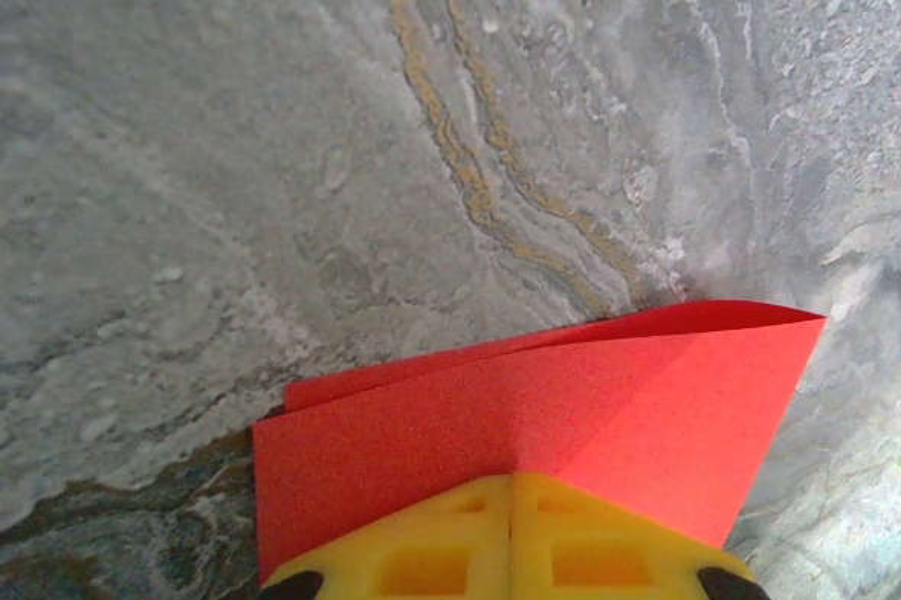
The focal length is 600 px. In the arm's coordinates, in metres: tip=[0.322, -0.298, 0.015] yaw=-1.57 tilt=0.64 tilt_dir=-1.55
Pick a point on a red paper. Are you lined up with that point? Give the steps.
Red paper: at (611, 403)
Going straight down, the gripper lands at: (500, 503)
Offset right in the image ≈ 0.018 m
Offset up in the image ≈ 0.014 m
Image right, in the arm's axes = (cos(yaw), sin(yaw)) = (cos(-1.57), sin(-1.57)) = (0.001, -1.000)
Image up, in the arm's axes = (-sin(yaw), cos(yaw)) = (1.000, 0.001)
Move = offset right × image right + offset up × image up = 0.018 × (0.001, -1.000) + 0.014 × (1.000, 0.001) = (0.014, -0.018) m
Target = tip + move = (0.322, -0.298) + (0.014, -0.018) = (0.336, -0.316) m
Length of the move = √(0.014² + (-0.018)²) = 0.023 m
Lined up (within 0.02 m)? 0.023 ≥ 0.02, so no
